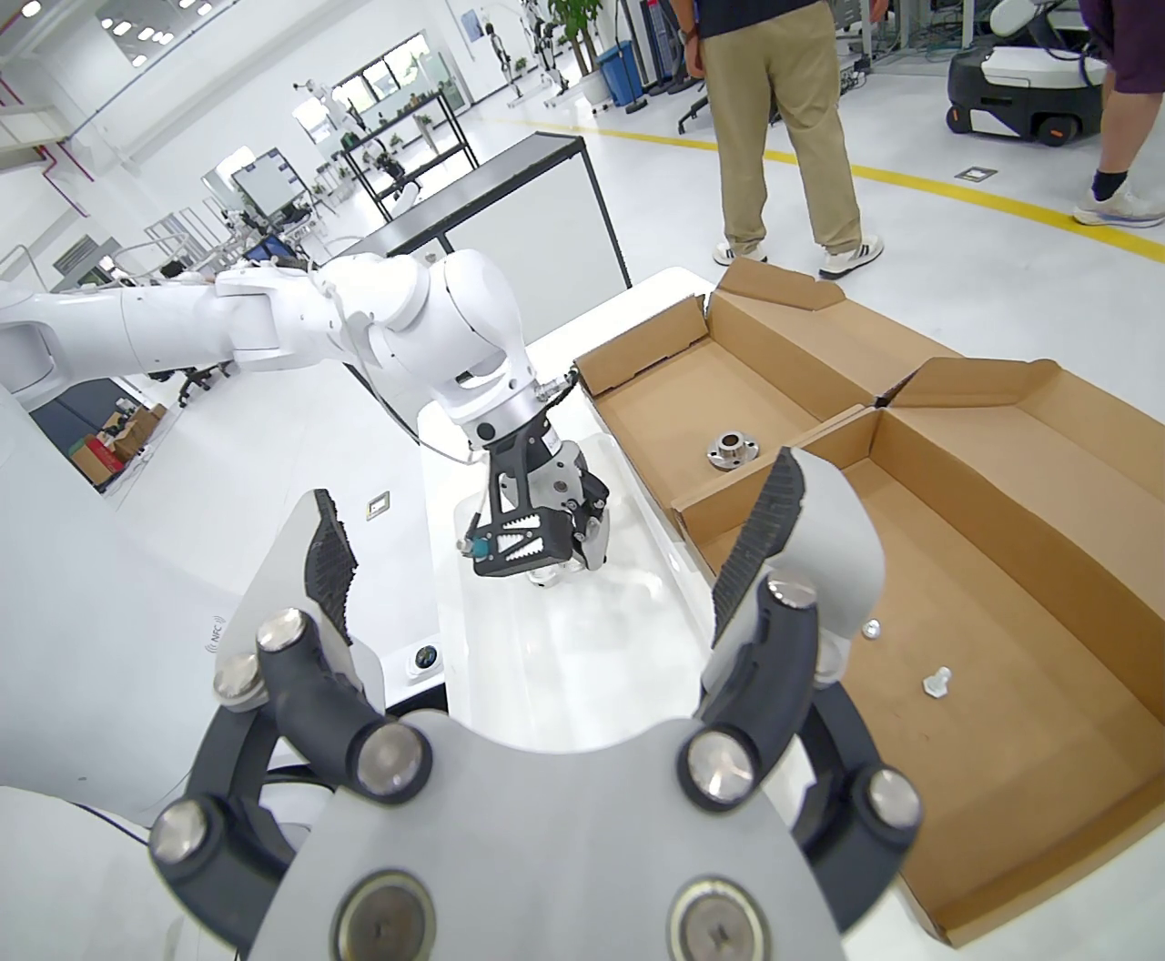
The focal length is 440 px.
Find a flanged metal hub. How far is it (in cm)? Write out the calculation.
Position in the image: (729, 449)
Opposite edges: (710, 462), (753, 438)
Apparent size = √((753 − 710)² + (462 − 438)²) = 49 px
True size ≈ 5.4 cm
Depth = focal length × true size ÷ apparent size = 440 × 5.4 ÷ 49 = 48.5 cm
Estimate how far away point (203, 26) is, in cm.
402.2
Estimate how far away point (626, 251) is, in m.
2.442
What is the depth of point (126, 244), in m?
4.700
